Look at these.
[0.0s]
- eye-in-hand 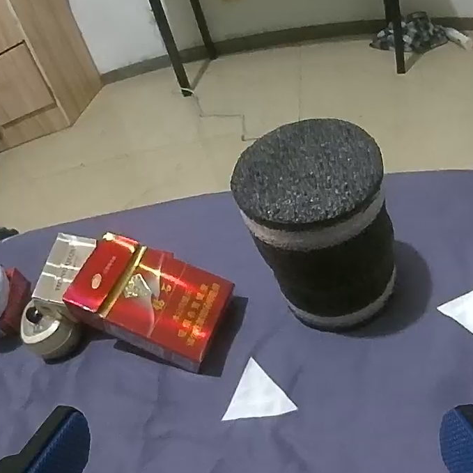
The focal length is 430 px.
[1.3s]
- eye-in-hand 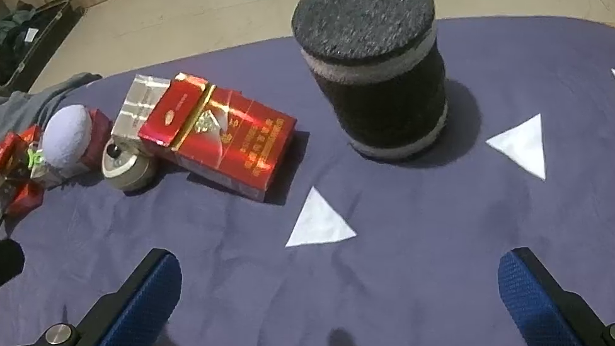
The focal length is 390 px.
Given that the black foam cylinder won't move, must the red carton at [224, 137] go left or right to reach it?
right
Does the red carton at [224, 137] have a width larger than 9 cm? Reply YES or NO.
NO
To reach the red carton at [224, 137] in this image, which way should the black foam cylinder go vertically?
down
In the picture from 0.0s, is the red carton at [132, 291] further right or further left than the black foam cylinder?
left
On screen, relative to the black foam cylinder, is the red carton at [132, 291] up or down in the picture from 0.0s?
down
